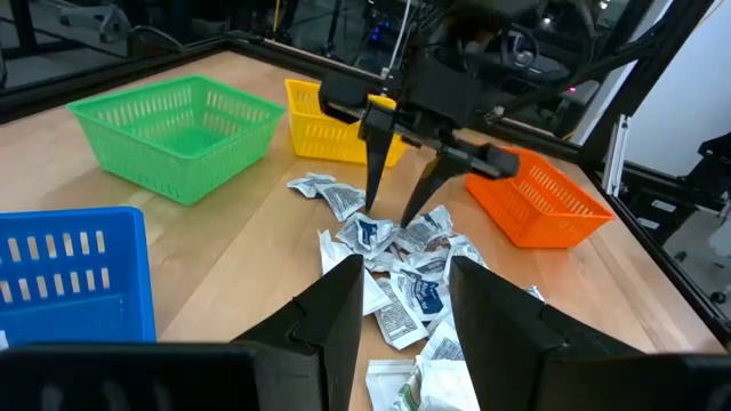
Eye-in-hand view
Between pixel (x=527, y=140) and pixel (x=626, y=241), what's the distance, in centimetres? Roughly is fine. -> That's roughly 27 cm.
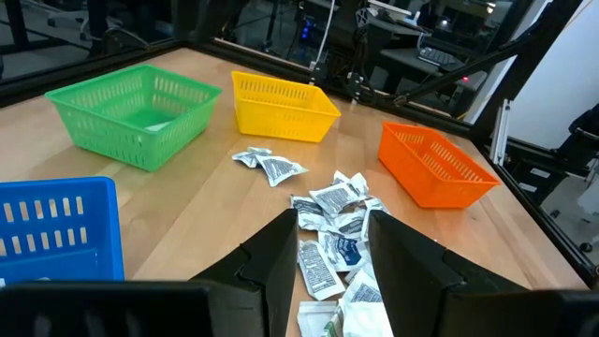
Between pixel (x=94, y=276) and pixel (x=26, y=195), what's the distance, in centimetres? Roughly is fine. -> That's roughly 7 cm.
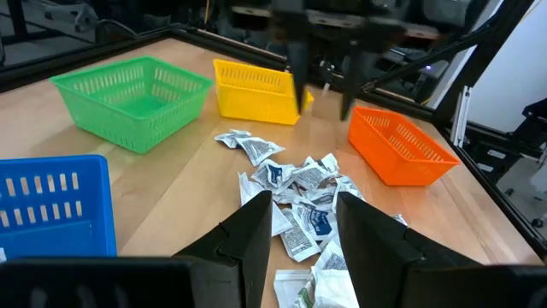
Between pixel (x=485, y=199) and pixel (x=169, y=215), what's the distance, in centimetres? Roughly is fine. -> That's roughly 49 cm.
